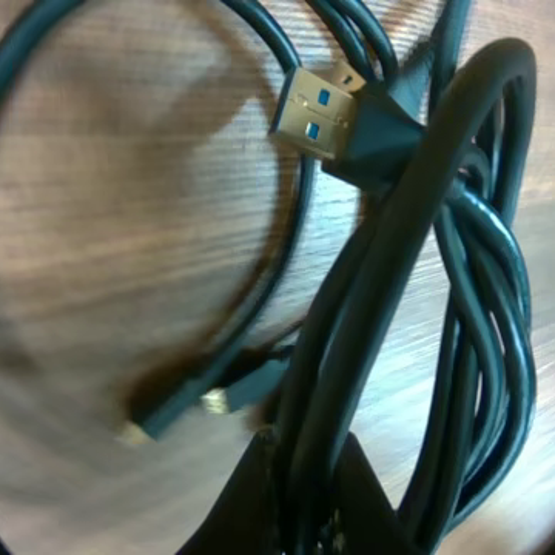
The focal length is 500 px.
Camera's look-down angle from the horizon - 50°
